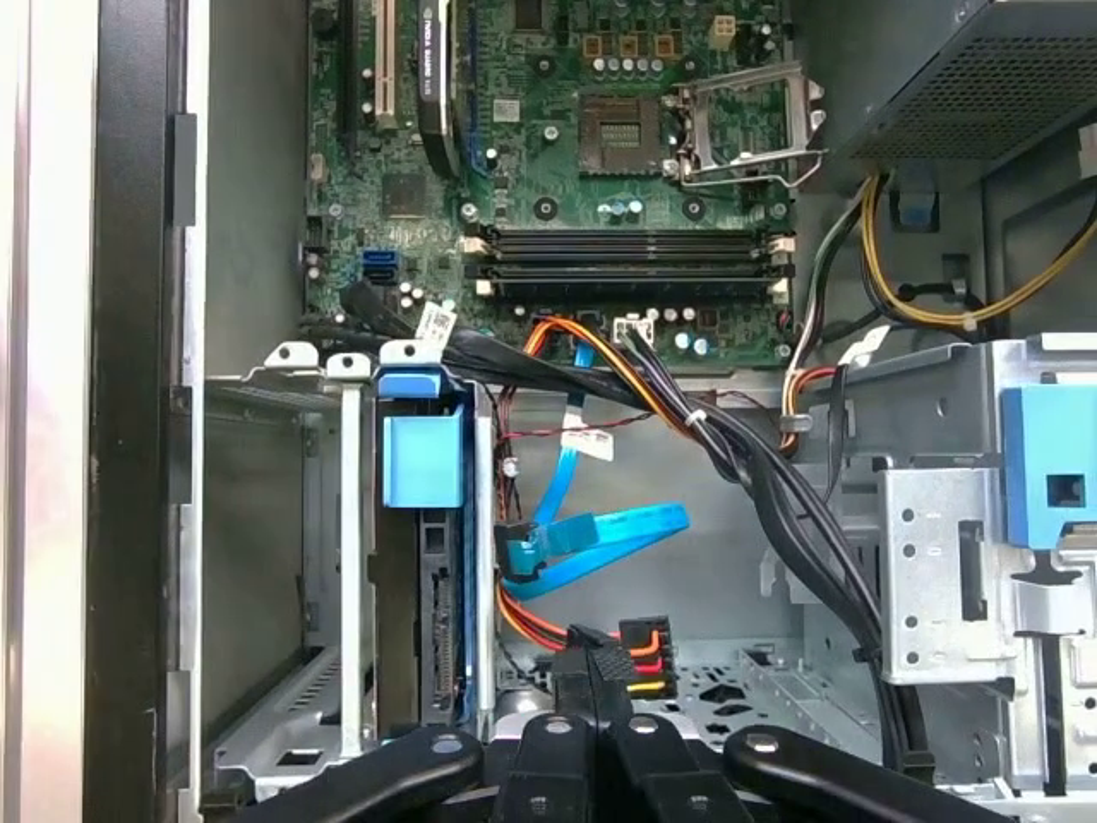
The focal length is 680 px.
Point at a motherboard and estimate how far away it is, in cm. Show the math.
Location: (516, 153)
Edge pixels: (309, 174), (789, 188)
Size in pixels = √((789 - 309)² + (188 - 174)²) = 480 px
Real size ≈ 24.0 cm
Depth = focal length × real size / size in pixels = 680 × 24.0 / 480 = 34.0 cm
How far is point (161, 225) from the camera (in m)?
0.180
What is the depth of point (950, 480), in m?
0.192
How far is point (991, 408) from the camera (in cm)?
19.7
